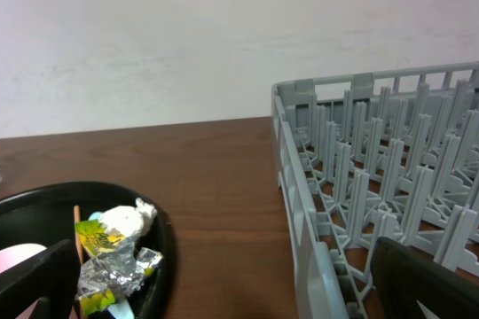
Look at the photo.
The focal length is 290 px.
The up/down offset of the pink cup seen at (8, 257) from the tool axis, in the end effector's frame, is 0.093 metres down.
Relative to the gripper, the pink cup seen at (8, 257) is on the left.
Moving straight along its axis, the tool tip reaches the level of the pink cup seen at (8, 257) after 0.098 metres.
